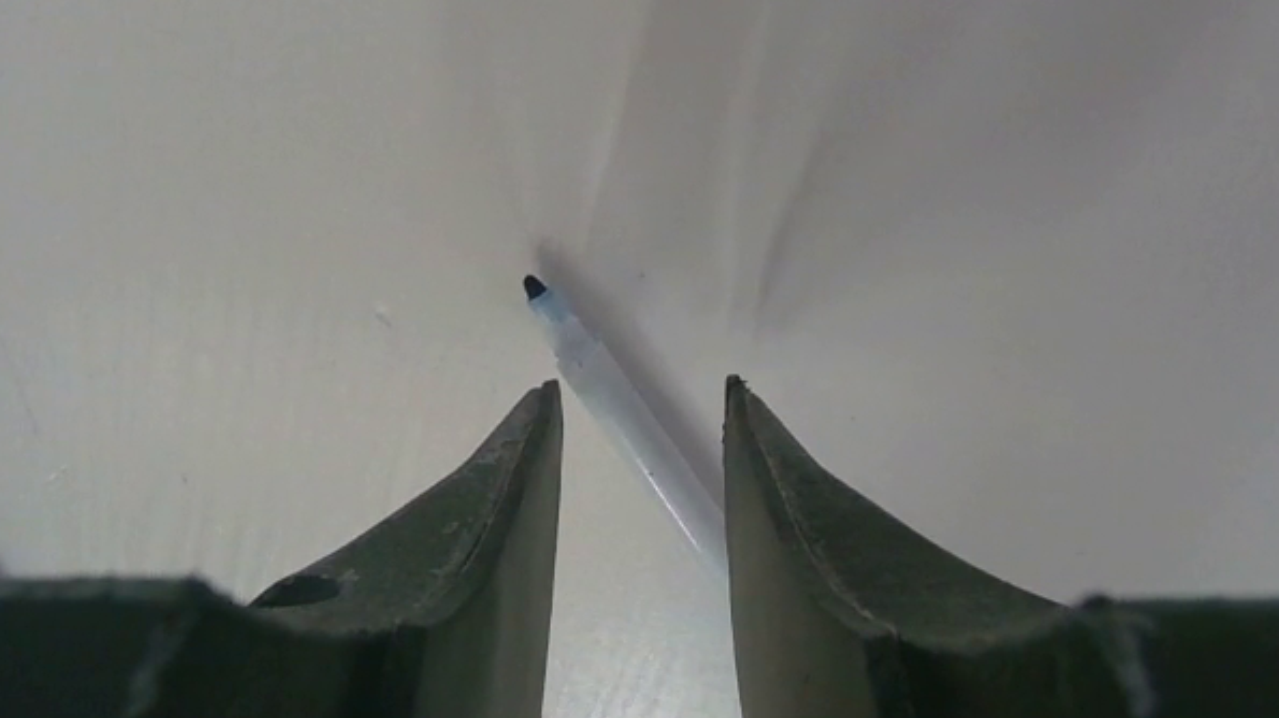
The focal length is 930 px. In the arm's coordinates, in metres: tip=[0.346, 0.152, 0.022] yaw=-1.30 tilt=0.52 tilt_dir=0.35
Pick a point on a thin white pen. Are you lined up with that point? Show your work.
Thin white pen: pixel (626, 411)
Going straight down, the gripper lands at: (647, 368)
Gap right in the picture ~ -0.004 m
Gap up in the picture ~ -0.008 m
Picture right, in the arm's axes = (cos(yaw), sin(yaw)) = (cos(-1.30), sin(-1.30)) = (0.267, -0.964)
Picture up, in the arm's axes = (-sin(yaw), cos(yaw)) = (0.964, 0.267)
Move = gap right * picture right + gap up * picture up = -0.004 * (0.267, -0.964) + (-0.008) * (0.964, 0.267) = (-0.009, 0.002) m
Goal = tip + move = (0.346, 0.152) + (-0.009, 0.002) = (0.337, 0.154) m
Length of the move = sqrt((-0.009)**2 + 0.002**2) = 0.009 m
Lined up (within 0.02 m)? 0.009 < 0.02, so yes
